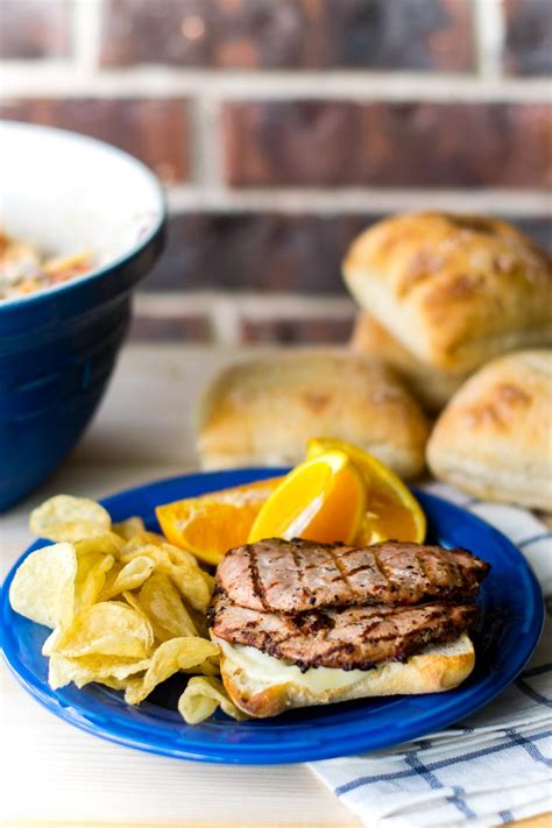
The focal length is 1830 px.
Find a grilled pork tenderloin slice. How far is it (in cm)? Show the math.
Location: (345, 575)
Edges: (217, 575), (487, 571)
Size in the image = √((487 - 217)² + (575 - 571)²) = 270 px
Actual size ≈ 11.4 cm
Distance from the camera = focal length × actual size / size in the image = 1830 × 11.4 / 270 = 77.3 cm
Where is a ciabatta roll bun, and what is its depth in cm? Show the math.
Location: (326, 685)
Edges: (226, 685), (473, 666)
Size in the image = √((473 - 226)² + (685 - 666)²) = 248 px
Actual size ≈ 10.1 cm
Distance from the camera = focal length × actual size / size in the image = 1830 × 10.1 / 248 = 74.5 cm
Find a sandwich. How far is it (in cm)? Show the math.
Location: (342, 622)
Edges: (212, 631), (475, 610)
Size in the image = √((475 - 212)² + (631 - 610)²) = 264 px
Actual size ≈ 10.8 cm
Distance from the camera = focal length × actual size / size in the image = 1830 × 10.8 / 264 = 74.9 cm
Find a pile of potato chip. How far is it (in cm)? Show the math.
Location: (119, 607)
Edges: (30, 521), (242, 716)
Size in the image = √((242 - 30)² + (716 - 521)²) = 288 px
Actual size ≈ 12.6 cm
Distance from the camera = focal length × actual size / size in the image = 1830 × 12.6 / 288 = 80.1 cm
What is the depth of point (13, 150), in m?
1.051
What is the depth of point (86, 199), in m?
1.035
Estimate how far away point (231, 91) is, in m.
1.184
